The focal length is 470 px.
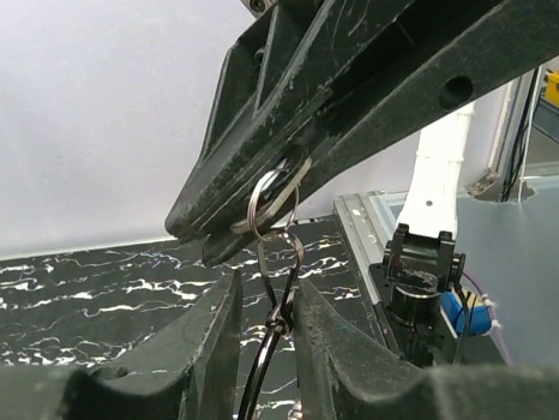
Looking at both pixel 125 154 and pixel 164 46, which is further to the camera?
pixel 125 154

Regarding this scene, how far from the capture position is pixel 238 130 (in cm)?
13.4

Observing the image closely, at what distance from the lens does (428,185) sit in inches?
20.16

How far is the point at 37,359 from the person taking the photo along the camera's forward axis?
0.597 meters

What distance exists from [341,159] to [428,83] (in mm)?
28

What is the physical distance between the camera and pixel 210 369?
0.265 feet

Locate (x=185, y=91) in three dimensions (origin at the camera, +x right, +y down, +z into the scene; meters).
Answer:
(-0.139, -0.173, 0.697)

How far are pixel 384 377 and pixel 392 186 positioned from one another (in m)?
0.818

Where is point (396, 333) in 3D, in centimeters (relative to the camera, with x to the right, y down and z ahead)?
(14.9, 15.7, 59.7)

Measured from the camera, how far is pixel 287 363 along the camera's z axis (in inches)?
22.55

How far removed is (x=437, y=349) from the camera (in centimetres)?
56.9

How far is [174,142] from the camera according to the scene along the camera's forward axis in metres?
0.741

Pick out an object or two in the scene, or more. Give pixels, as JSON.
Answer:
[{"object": "keyring", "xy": [274, 196]}]

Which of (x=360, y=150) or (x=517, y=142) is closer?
(x=360, y=150)

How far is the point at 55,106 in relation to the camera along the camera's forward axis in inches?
27.05

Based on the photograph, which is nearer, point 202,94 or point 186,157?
point 202,94

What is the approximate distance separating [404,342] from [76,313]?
0.455m

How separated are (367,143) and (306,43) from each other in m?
0.030
